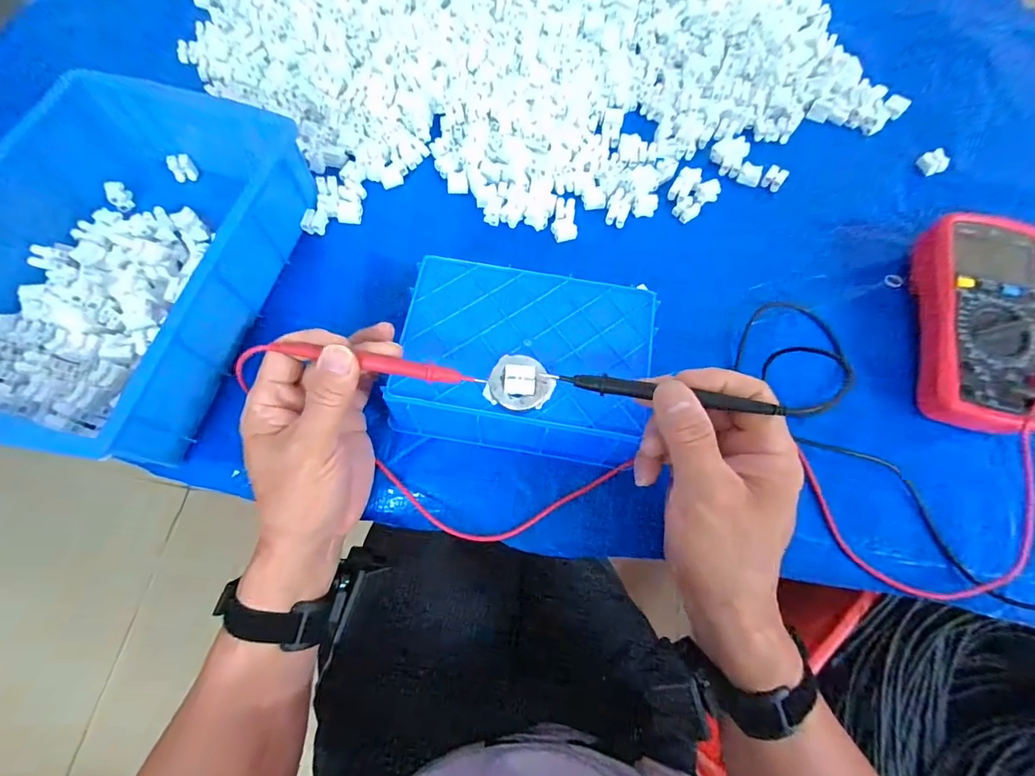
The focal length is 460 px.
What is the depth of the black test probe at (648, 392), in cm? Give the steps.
Edges: (558, 378), (784, 410)
True size ≈ 14.3 cm
Size in the image = √((784 - 558)² + (410 - 378)²) = 228 px
Distance = focal length · true size / size in the image = 460 · 14.3 / 228 = 28.9 cm
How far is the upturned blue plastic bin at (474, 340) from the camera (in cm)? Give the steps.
Edges: (385, 382), (645, 424)
True size ≈ 20.3 cm
Size in the image = √((645 - 385)² + (424 - 382)²) = 263 px
Distance = focal length · true size / size in the image = 460 · 20.3 / 263 = 35.5 cm
